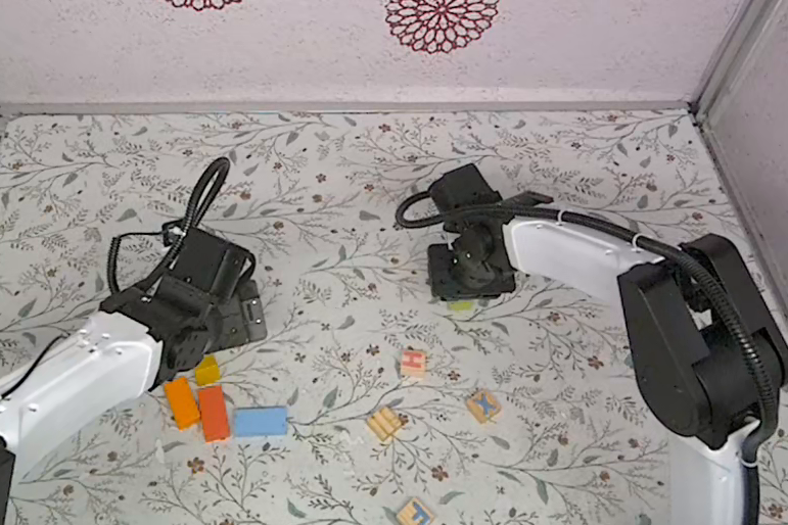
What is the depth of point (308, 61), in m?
1.234
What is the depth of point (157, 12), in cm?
114.3
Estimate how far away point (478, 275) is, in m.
0.846
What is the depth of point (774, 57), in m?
1.120
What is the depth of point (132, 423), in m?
0.908
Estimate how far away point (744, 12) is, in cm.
113.2
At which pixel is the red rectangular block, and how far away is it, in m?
(211, 400), 0.921 m
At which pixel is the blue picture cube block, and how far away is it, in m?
(417, 518), 0.824 m
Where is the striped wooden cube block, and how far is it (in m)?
(384, 422), 0.894 m
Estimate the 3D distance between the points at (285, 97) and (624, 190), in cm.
55.3
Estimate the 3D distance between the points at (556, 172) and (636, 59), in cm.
24.4
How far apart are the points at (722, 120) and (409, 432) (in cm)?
78.4
